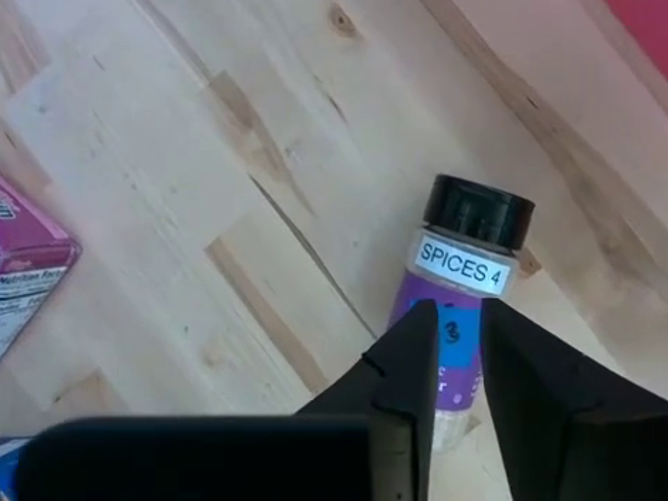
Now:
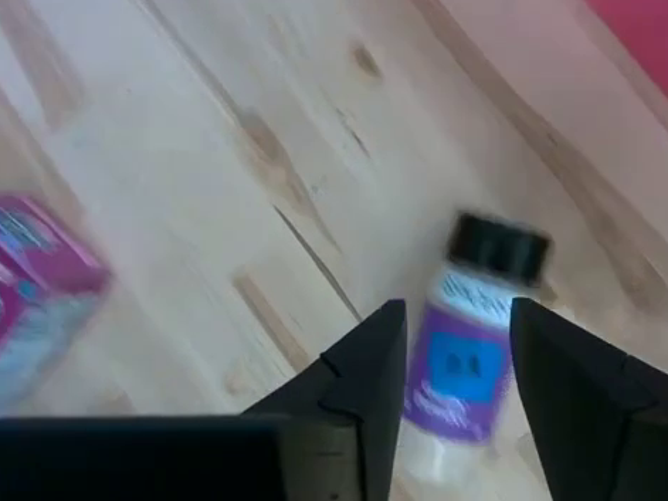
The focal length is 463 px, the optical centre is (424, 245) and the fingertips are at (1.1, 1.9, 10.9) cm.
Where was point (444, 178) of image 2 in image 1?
[424, 141]
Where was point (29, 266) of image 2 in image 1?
out of view
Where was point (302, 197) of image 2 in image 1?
[278, 164]
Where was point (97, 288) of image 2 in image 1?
[64, 259]
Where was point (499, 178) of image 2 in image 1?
[481, 143]
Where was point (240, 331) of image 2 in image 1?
[215, 301]
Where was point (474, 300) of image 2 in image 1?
[452, 264]
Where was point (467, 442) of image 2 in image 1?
[447, 409]
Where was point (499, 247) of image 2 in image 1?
[479, 209]
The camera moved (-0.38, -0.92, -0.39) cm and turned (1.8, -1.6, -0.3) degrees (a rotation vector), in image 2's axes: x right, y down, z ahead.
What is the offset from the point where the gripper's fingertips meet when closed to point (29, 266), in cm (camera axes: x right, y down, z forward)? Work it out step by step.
Match in image 1: out of view, so can't triangulate
Depth by eye ≈ 21.4 cm
Right of the camera ≈ -18.6 cm
Down from the camera ≈ 1.0 cm
From the fingertips = (right, down, depth) − fingertips = (-18.6, 1.0, 21.4) − (1.1, 1.9, 10.9) = (-19.7, -0.9, 10.5) cm
Between the fingers? no
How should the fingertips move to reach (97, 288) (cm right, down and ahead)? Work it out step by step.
Match in image 1: (64, 259)
Lens distortion: small
Corrected for the turn = (64, 259) rotated by (-1.8, 1.6, 0.3) degrees = (84, 271)
Disparity in y = 271 − 288 = -17 px
Pixels from centre = 271 − 245 = 26 px
Depth = (focal length × move down − pixels from centre × move ahead) / disparity = (463 × (-0.92) − 26 × (-0.39)) / (-17) = (-425.96 − (-10.14)) / (-17) = -415.82 / (-17) = 24.5 cm
Right of the camera ≈ -17.6 cm
Down from the camera ≈ 2.3 cm
From the fingertips = (right, down, depth) − fingertips = (-17.6, 2.3, 24.5) − (1.1, 1.9, 10.9) = (-18.7, 0.4, 13.6) cm
Between the fingers? no
